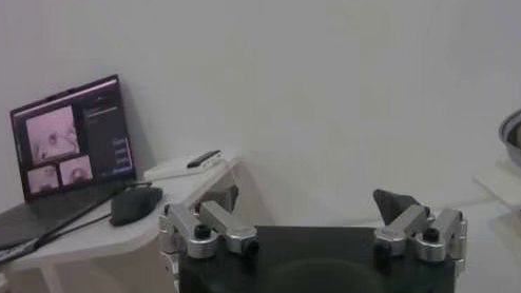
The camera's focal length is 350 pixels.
(1) Which is more close to camera, the laptop or the mouse?
Solution: The mouse.
(2) What would a ruler say the mouse is, lengthwise? Roughly is fine.
Solution: Roughly 8 cm.
